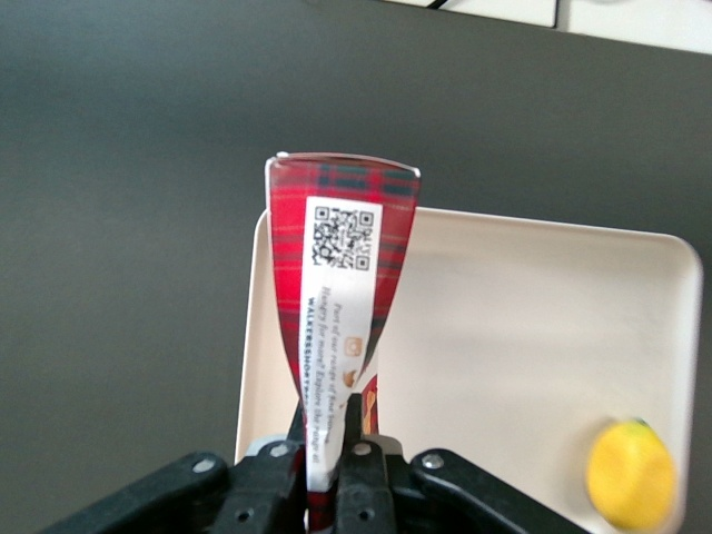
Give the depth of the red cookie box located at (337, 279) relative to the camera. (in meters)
roughly 0.110 meters
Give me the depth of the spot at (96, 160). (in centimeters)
roughly 33.2 centimeters
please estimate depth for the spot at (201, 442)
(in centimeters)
roughly 33.8 centimeters
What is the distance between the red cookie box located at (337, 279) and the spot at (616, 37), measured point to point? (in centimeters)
roughly 41.5 centimeters
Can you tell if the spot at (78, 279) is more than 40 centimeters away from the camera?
no
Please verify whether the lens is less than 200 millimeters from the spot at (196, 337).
no
